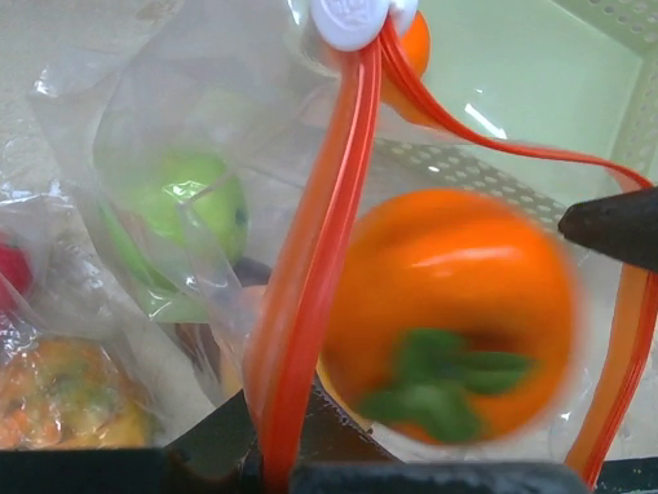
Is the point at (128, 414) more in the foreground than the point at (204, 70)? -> Yes.
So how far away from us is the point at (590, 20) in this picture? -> 439 mm, roughly.
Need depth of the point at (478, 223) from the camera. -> Close to 137 mm.
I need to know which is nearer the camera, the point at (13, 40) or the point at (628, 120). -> That would be the point at (13, 40).
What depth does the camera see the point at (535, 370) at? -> Depth: 136 mm.
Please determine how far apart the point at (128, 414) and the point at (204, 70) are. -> I'd say 228 mm.
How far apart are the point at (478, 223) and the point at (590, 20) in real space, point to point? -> roughly 397 mm
